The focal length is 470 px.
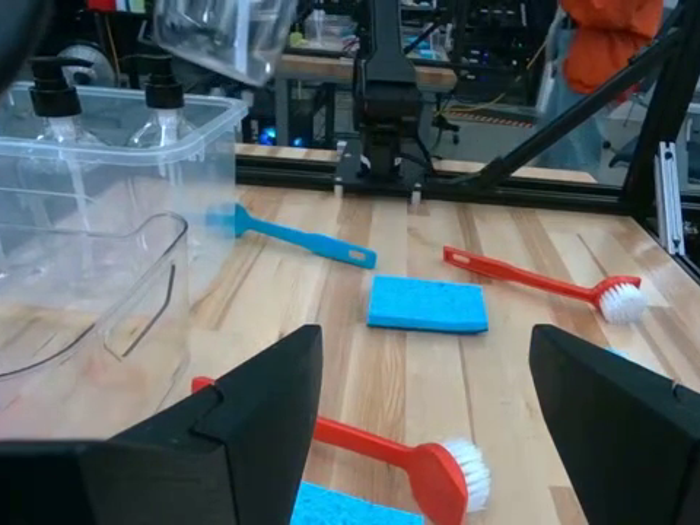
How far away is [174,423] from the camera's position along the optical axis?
0.064 meters

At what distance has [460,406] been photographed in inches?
12.72

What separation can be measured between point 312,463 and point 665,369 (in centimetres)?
28.8

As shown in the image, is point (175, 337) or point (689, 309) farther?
point (689, 309)

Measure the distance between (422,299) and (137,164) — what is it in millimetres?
242

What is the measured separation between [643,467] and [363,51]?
0.641m

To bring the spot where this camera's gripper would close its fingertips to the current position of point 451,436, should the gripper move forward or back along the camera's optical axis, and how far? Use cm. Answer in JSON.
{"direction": "forward", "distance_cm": 19.3}

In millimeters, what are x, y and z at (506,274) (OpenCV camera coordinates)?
(156, 12, 458)

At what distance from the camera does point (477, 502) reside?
23.6 centimetres

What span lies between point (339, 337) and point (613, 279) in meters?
0.255

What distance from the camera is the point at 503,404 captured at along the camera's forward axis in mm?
325

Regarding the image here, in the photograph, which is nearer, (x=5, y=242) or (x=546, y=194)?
(x=5, y=242)

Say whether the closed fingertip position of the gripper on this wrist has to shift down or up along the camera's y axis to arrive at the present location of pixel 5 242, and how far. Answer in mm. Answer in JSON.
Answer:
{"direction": "up", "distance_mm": 35}

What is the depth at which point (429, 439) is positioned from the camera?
0.298 metres

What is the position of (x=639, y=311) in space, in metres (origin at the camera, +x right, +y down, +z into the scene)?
(0.260, 0.044, 0.401)

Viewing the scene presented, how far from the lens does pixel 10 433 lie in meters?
0.217

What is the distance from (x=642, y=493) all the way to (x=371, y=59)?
0.597m

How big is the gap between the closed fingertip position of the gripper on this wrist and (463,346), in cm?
28.4

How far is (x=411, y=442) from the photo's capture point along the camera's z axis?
0.971ft

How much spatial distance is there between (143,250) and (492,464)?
28.3 centimetres

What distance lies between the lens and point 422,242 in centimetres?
53.4

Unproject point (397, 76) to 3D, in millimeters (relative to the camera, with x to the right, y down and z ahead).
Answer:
(60, -231, 583)

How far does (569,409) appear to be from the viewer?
0.278 feet

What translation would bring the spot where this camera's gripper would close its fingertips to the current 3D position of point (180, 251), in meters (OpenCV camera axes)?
(-0.125, -0.027, 0.197)

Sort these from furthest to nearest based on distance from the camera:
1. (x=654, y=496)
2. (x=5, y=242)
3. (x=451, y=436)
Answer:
(x=5, y=242), (x=451, y=436), (x=654, y=496)

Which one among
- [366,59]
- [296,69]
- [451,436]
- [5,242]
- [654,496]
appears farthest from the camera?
[296,69]

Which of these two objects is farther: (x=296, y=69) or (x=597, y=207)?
(x=296, y=69)
